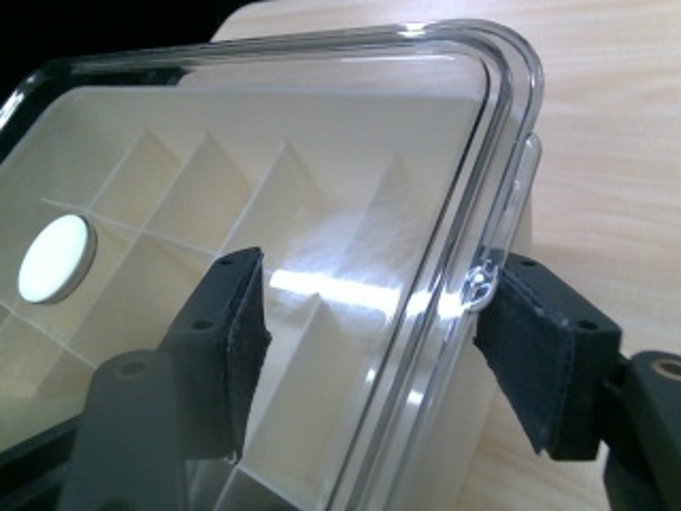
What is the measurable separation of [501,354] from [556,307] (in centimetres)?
1.7

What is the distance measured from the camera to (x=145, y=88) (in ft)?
0.790

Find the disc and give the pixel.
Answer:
(56, 258)

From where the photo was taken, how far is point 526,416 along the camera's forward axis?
0.270 ft

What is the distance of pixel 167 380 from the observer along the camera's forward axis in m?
0.065

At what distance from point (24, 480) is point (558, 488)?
0.149 metres

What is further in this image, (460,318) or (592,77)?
(592,77)

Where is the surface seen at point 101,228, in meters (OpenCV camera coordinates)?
(-0.133, -0.015, 0.253)

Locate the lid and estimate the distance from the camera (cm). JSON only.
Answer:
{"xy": [233, 150], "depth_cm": 24.5}

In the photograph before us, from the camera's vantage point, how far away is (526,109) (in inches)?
4.36

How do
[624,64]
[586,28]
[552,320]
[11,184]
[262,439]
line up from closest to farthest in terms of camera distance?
[552,320], [262,439], [624,64], [586,28], [11,184]

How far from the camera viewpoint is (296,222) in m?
0.225

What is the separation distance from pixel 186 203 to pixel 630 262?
20.2cm

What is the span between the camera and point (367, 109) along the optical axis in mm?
171

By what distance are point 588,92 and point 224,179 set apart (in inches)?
7.43

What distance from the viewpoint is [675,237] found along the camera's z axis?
173 mm

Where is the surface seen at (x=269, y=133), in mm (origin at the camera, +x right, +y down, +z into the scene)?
(-33, -58, 216)

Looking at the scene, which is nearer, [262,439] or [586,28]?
[262,439]

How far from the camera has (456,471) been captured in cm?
15.0
